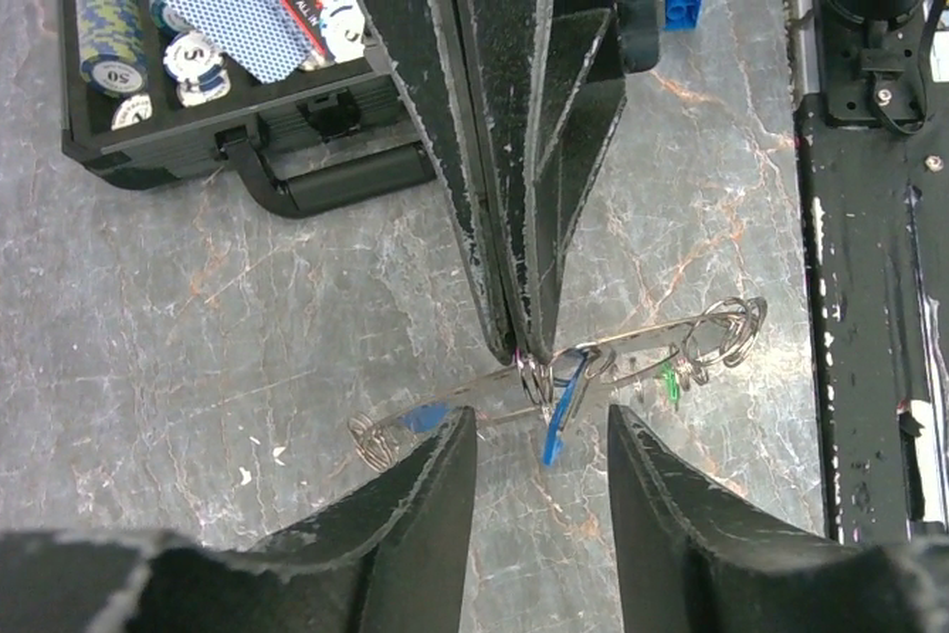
the black rail seen at 871,285 distance from viewpoint - 38cm
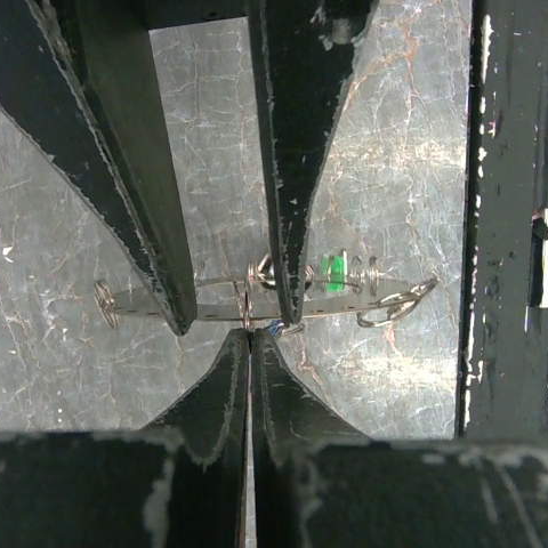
the green tag seen at 332,272 distance from viewpoint - 35cm
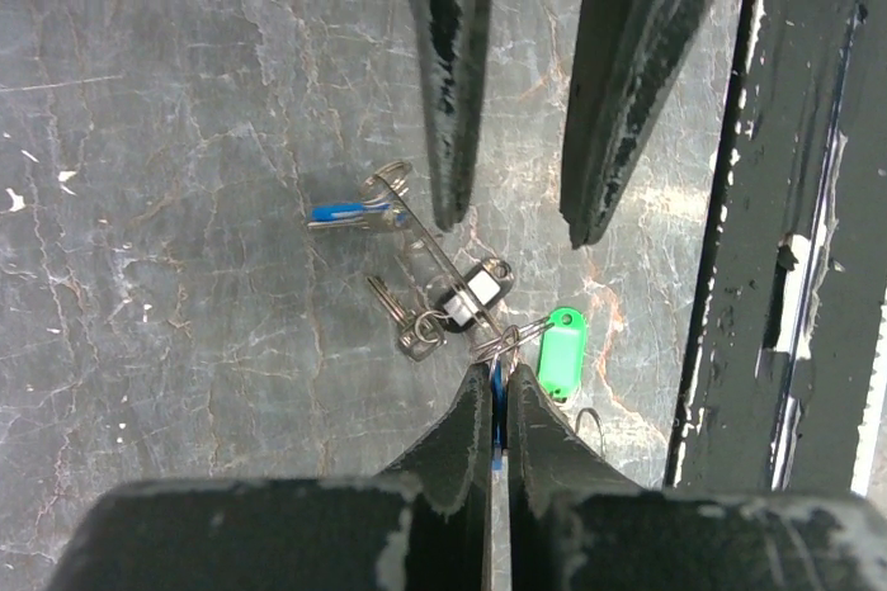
the green tag seen at 561,353 distance from viewpoint - 30cm
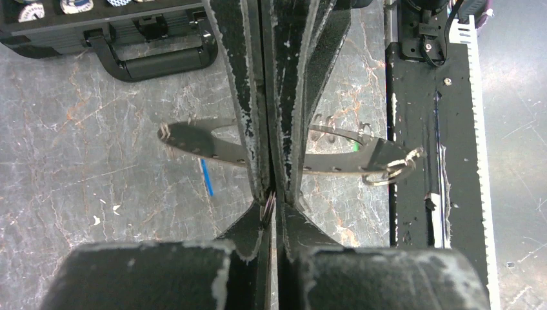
the thin blue strip seen at 205,177 distance from viewpoint - 34cm
